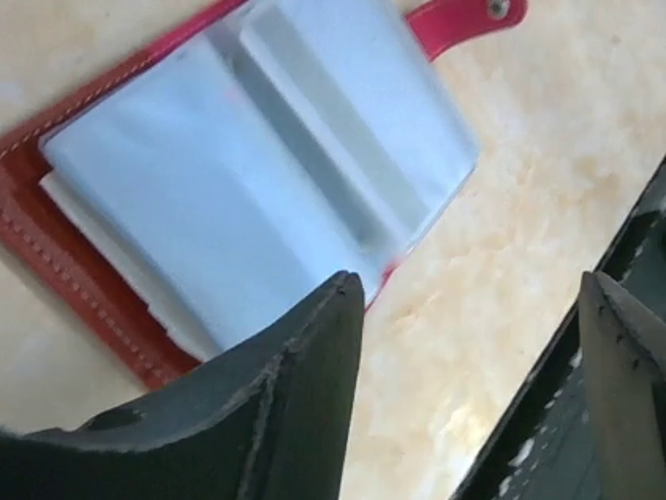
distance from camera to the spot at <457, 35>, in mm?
265 millimeters
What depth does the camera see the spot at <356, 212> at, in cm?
22.0 centimeters
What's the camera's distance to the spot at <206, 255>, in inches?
7.3 inches
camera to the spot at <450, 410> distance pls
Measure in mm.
255 millimeters
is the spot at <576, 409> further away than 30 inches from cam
nope
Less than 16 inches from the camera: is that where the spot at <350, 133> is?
yep
